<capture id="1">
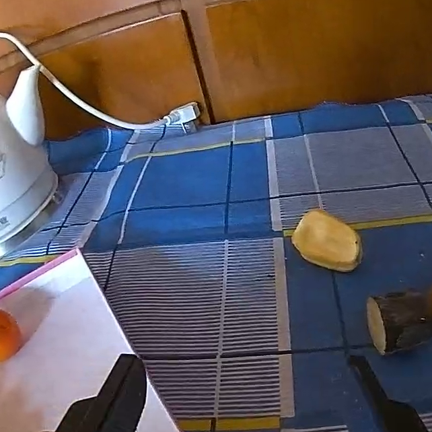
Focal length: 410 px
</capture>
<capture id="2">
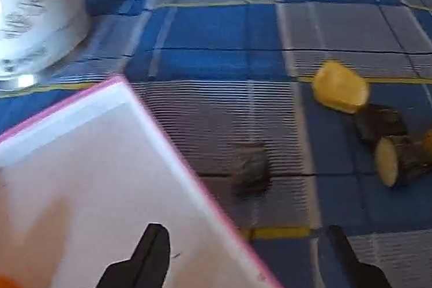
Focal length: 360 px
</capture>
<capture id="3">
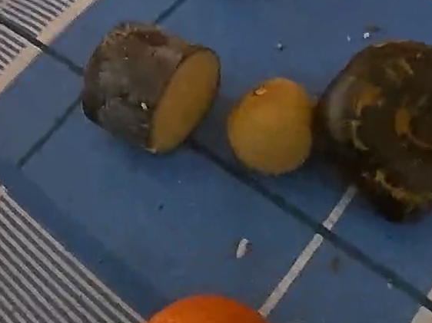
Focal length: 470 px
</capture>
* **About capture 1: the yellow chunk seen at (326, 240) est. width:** 50 mm
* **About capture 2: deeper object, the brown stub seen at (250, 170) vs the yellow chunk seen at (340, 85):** The yellow chunk
